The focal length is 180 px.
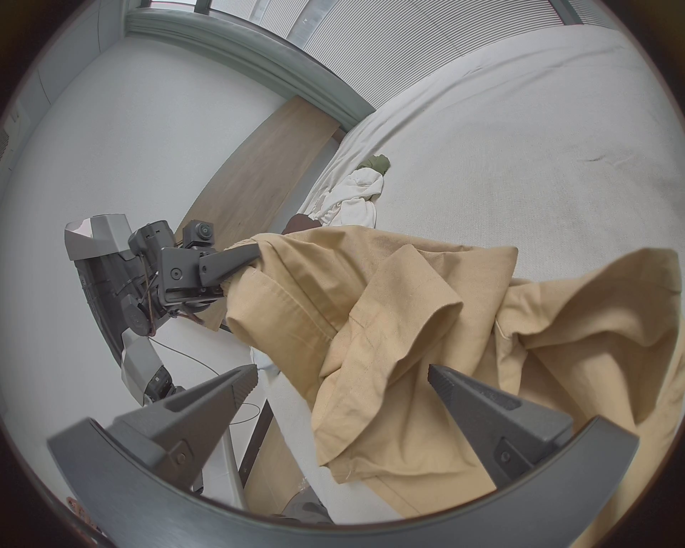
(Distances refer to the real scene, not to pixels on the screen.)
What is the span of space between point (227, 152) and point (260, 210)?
16.64 inches

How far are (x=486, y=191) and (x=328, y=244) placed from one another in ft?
0.651

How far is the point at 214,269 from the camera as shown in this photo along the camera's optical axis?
0.462 ft

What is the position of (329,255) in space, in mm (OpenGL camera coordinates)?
(-11, 17, -172)

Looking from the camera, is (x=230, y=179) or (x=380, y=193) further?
(x=230, y=179)

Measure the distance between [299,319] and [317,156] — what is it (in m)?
1.243

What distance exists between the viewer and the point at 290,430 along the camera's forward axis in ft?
0.788

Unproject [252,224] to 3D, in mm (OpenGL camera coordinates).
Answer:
(-442, 245, -845)

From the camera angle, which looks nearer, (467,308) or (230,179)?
(467,308)

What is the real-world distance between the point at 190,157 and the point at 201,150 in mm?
74

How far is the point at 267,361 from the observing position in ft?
1.160

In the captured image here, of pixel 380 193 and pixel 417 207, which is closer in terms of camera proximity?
pixel 417 207

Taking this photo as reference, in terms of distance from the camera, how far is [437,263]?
0.133 meters

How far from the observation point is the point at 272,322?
0.409ft

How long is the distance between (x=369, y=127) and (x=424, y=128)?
0.552 meters

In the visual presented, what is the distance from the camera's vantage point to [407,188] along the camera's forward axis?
299 millimetres

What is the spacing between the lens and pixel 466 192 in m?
0.197

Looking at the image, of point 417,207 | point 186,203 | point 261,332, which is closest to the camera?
point 261,332

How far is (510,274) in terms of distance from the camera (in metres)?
0.083

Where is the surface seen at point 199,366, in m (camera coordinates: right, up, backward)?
(-0.736, -0.475, -0.748)

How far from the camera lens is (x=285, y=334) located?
132 mm

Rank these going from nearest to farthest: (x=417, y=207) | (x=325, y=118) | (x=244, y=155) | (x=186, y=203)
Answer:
1. (x=417, y=207)
2. (x=186, y=203)
3. (x=244, y=155)
4. (x=325, y=118)

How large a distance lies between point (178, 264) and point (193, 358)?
0.946 metres
